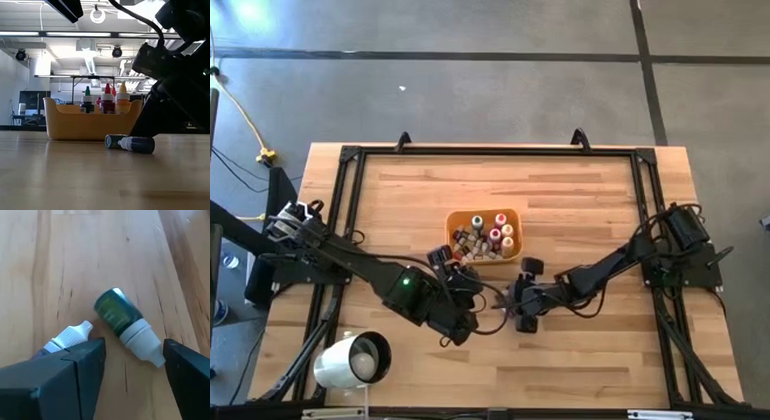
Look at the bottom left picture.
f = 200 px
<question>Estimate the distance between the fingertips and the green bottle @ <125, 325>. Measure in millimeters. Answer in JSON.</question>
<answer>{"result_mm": 18}</answer>
